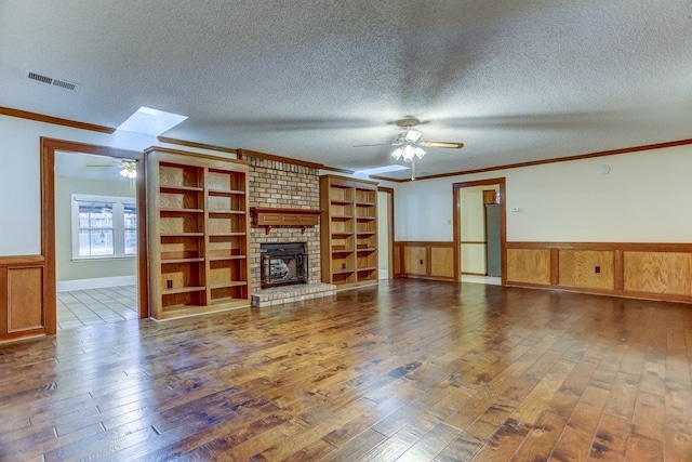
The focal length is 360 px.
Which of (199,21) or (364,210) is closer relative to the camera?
(199,21)

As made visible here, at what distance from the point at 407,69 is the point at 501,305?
12.5ft

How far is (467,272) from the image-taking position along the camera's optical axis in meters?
9.30

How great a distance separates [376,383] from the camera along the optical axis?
8.54ft

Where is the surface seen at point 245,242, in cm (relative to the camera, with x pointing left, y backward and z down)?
(154, -554, 18)

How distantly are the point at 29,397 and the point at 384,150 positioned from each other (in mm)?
4985

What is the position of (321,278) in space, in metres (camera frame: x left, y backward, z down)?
(0.46, -6.84, 0.90)

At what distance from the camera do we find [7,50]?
2.56 m

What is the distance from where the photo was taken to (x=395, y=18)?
2213 mm

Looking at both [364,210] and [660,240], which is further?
[364,210]

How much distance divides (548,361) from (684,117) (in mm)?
3538

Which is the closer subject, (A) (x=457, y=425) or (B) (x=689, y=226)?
(A) (x=457, y=425)

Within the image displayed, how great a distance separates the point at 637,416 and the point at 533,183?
5496mm

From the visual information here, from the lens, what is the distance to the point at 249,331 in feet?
13.2

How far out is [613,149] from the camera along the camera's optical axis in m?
5.89

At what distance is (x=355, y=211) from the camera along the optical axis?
7.23 meters

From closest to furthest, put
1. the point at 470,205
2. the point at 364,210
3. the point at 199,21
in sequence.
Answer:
the point at 199,21
the point at 364,210
the point at 470,205

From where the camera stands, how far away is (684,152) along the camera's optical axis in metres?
5.39

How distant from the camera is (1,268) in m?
3.71

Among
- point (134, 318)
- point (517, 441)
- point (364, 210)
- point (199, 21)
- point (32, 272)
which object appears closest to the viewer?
point (517, 441)

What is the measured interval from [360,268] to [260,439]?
5.63m

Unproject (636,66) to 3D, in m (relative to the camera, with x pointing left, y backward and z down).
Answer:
(-2.33, -2.89, -1.32)

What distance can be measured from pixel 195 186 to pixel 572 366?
193 inches
